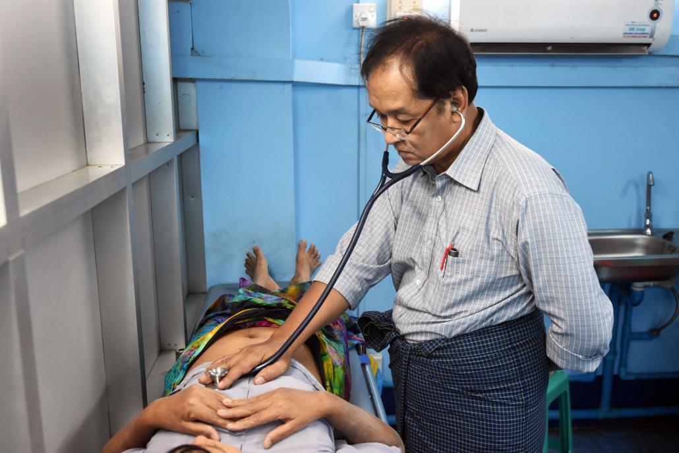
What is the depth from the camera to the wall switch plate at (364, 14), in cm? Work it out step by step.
Edges: (364, 3), (364, 28)
Actual size parallel to the image plane ≈ 9.3 cm
Size in pixels = 28 − 3 = 25 px
Focal length ≈ 590 px
Depth = focal length × actual size / size in pixels = 590 × 9.3 / 25 = 219.5 cm
